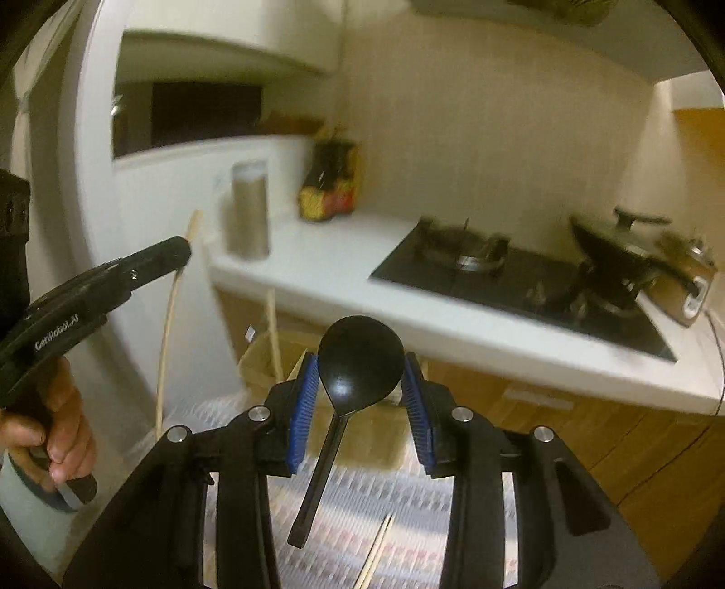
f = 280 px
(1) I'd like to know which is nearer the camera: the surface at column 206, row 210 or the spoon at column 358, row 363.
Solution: It's the spoon at column 358, row 363.
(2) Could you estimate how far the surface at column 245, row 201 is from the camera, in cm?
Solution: Maybe 47.4 cm.
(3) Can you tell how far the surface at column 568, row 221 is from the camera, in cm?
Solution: Roughly 69.6 cm.
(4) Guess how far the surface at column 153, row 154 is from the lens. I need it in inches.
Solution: Around 13.4 in.
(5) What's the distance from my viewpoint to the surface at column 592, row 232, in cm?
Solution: 43.9 cm, roughly.
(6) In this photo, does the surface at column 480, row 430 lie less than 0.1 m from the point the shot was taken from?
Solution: Yes.
